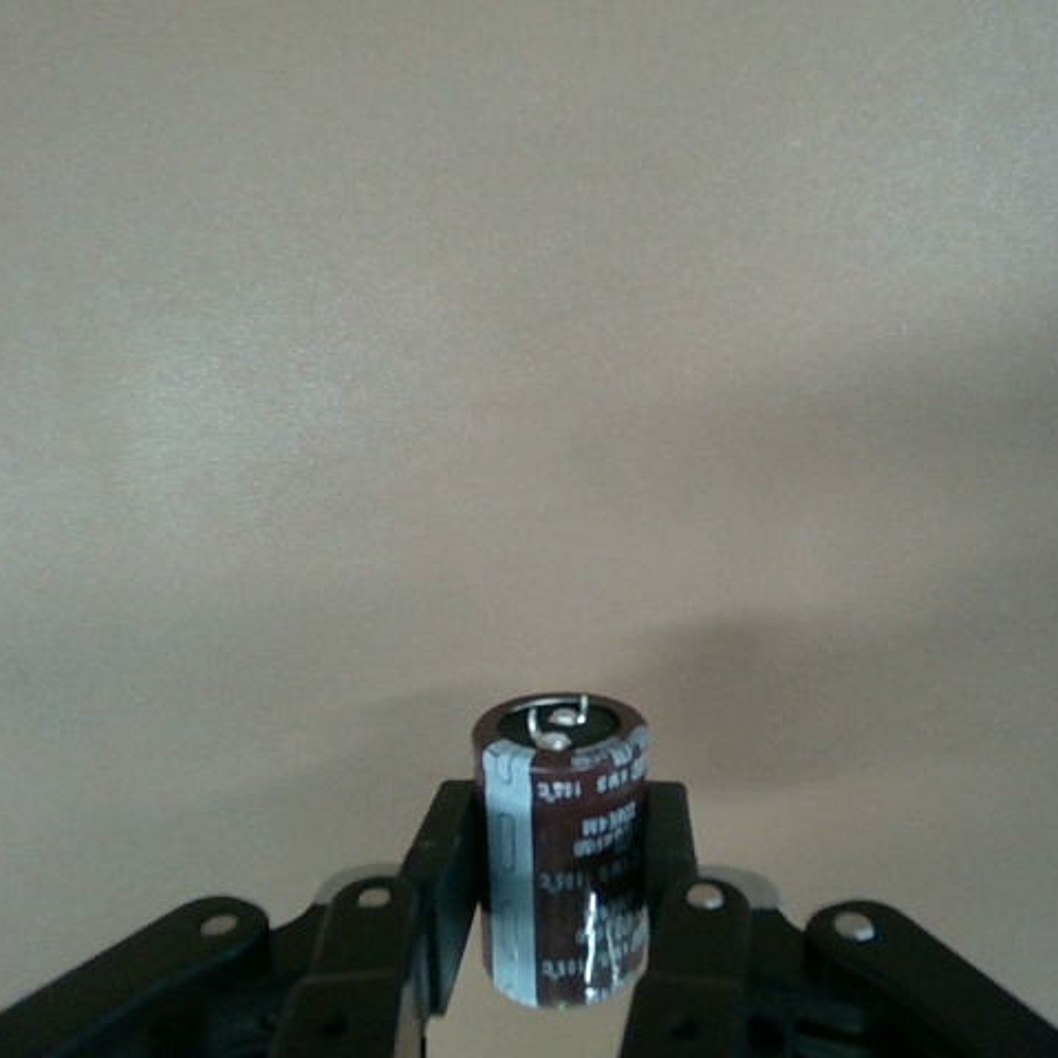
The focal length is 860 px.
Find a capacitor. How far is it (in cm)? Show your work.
Position in the image: (565, 873)
Opposite edges: (560, 695), (563, 1006)
Span in pixels = sqrt((563 - 560)^2 + (1006 - 695)^2) = 311 px
True span ≈ 5.2 cm
Distance from the camera = focal length * true span / span in pixels = 860 * 5.2 / 311 = 14.4 cm
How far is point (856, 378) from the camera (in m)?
0.215
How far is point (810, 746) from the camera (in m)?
0.231
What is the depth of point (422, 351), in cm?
21.4
